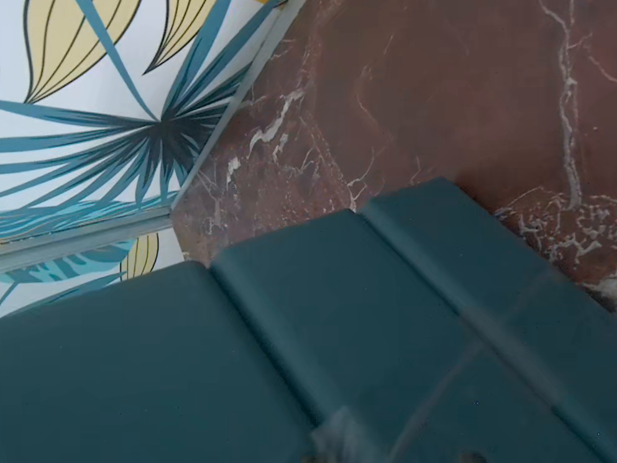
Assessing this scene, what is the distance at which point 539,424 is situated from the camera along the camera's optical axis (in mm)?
130

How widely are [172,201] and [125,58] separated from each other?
355 mm

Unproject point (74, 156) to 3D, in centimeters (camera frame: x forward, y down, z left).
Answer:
(52.6, -7.7, 25.2)

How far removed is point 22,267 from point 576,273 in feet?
2.50

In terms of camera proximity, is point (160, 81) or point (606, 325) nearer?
point (606, 325)

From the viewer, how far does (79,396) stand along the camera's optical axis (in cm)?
12.3

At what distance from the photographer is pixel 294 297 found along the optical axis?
150 millimetres

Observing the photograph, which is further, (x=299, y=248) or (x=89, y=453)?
(x=299, y=248)

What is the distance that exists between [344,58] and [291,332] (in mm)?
224

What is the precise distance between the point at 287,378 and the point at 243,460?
2.6 centimetres

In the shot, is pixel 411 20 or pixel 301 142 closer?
pixel 411 20

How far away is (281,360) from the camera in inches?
5.37

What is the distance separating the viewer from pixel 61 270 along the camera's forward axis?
29.43 inches

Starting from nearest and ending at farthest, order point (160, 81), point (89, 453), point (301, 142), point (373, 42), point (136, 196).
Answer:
1. point (89, 453)
2. point (373, 42)
3. point (301, 142)
4. point (160, 81)
5. point (136, 196)

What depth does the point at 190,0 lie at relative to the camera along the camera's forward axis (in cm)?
35.0

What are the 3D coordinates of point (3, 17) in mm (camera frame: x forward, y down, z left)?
(321, -131, 195)

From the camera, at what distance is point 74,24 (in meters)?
0.34

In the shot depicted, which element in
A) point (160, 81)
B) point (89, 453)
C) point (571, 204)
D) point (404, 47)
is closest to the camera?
point (89, 453)

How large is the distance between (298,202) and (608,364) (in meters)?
0.30

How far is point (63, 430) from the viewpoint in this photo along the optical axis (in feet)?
0.38

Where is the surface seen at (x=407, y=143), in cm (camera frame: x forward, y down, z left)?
(27.4, -5.5, -6.8)

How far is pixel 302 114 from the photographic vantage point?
366 millimetres
